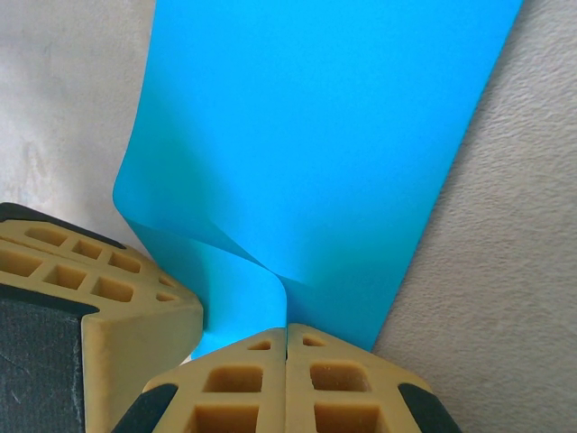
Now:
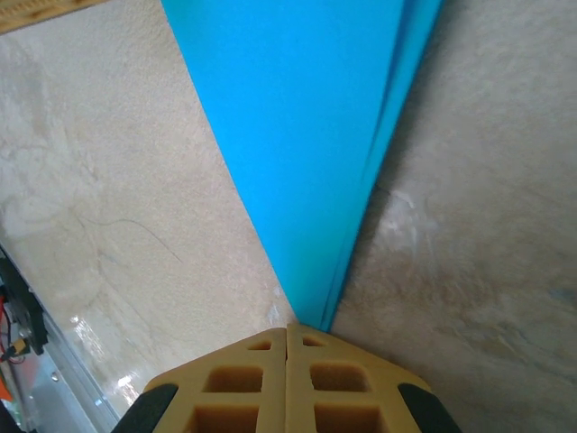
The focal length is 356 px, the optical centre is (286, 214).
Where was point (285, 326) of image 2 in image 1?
moved
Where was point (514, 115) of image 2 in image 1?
out of view
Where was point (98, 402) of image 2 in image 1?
out of view
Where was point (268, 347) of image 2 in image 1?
on the gripper
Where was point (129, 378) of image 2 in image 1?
out of view
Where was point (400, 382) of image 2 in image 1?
on the gripper
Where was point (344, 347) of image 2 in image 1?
on the gripper
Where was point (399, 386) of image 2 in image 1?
on the gripper
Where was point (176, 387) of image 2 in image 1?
on the gripper
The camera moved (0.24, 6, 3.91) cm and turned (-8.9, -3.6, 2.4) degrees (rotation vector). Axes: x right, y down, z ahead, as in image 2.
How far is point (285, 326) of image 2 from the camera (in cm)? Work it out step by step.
Same point in image 1: it moved, so can't triangulate
Estimated depth ~ 9.5 cm
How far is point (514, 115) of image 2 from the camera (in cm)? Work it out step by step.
Same point in image 1: out of view, so can't triangulate
Estimated depth ~ 4.9 cm
